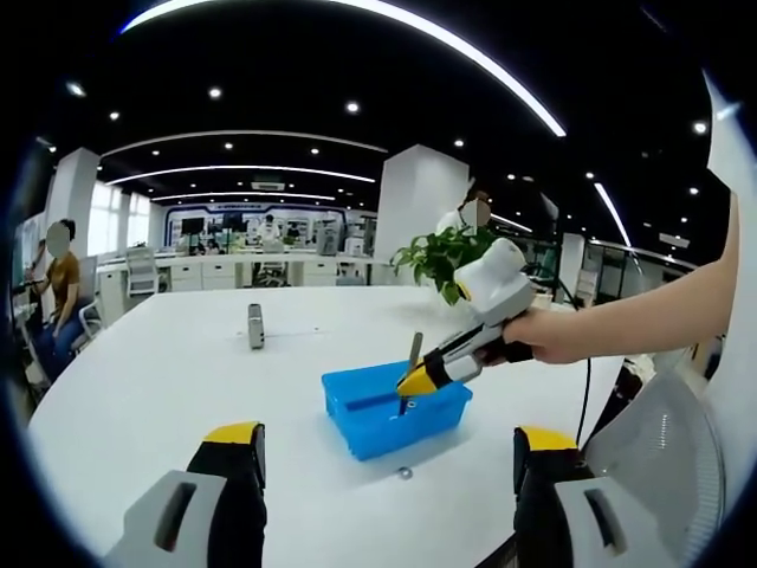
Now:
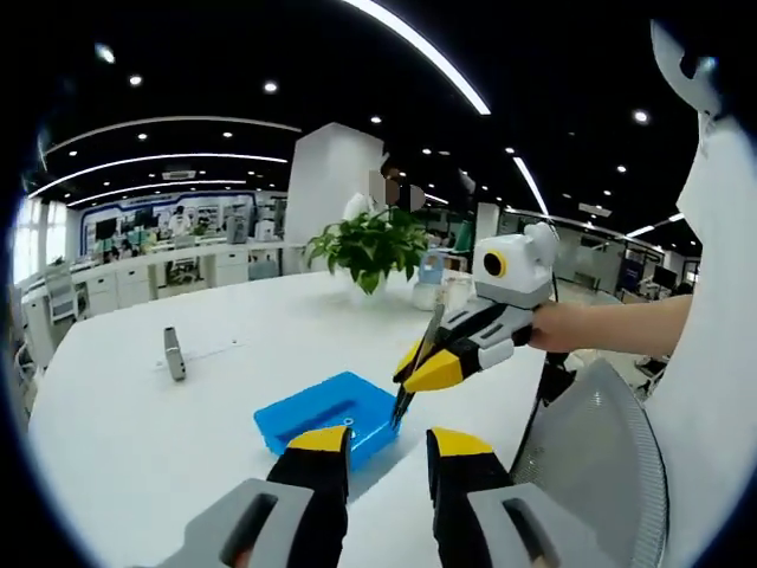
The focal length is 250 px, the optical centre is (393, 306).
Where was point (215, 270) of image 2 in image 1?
[303, 277]
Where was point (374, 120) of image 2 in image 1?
[457, 143]
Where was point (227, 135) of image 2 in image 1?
[314, 152]
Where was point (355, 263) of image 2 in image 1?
[439, 274]
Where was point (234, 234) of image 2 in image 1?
[324, 246]
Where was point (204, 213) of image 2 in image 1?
[293, 225]
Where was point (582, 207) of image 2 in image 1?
[662, 238]
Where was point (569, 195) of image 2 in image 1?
[649, 224]
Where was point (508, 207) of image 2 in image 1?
[592, 239]
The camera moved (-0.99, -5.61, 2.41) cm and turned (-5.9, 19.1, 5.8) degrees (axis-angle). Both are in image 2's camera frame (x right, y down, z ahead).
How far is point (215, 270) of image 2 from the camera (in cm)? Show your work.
Match in image 1: (303, 277)
Lens distortion: too large to triangulate
Depth by eye ~ 200.6 cm
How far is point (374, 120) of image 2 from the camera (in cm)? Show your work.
Match in image 1: (457, 143)
Lens distortion: too large to triangulate
Depth by eye ~ 264.9 cm
